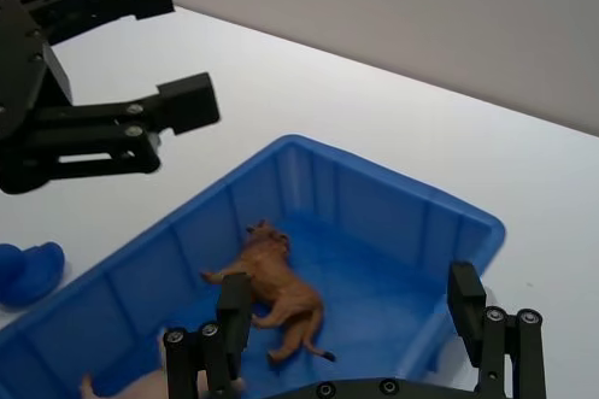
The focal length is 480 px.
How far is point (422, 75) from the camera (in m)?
0.579
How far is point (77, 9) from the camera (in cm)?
20.0
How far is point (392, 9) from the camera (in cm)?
55.8
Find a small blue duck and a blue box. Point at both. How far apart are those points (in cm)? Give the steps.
Small blue duck: pixel (19, 276), depth ≈ 31.9 cm
Blue box: pixel (376, 236), depth ≈ 35.4 cm
Gap in the image plane ≈ 24.6 cm
Depth gap = 35.4 − 31.9 = 3.5 cm
Straight-line distance = √(gap in the image plane² + depth gap²) = √(24.6² + 3.5²) = 24.8 cm
